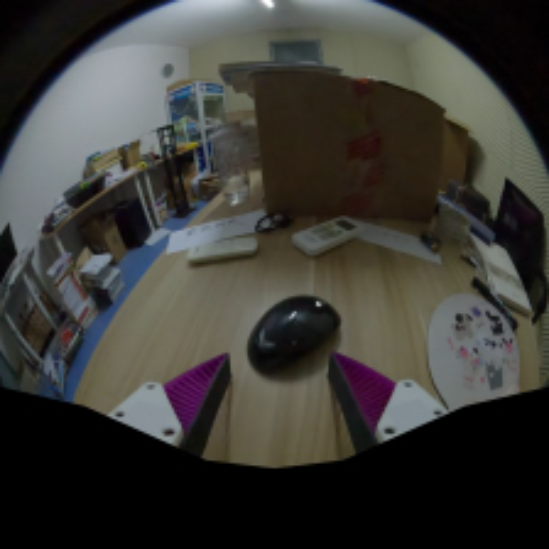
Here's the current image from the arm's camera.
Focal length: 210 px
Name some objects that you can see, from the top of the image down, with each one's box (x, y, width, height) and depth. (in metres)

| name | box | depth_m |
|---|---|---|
| cardboard box | [252, 71, 192, 150] | 0.333 |
| clear plastic bottle | [211, 123, 39, 83] | 0.425 |
| cardboard box | [118, 140, 24, 29] | 1.662 |
| white paper sheet | [167, 208, 98, 47] | 0.421 |
| white remote control | [292, 216, 68, 39] | 0.343 |
| cardboard box | [81, 216, 46, 46] | 1.458 |
| white paper sheet | [355, 221, 86, 44] | 0.365 |
| white remote control | [186, 238, 71, 24] | 0.349 |
| black computer mouse | [248, 297, 93, 76] | 0.198 |

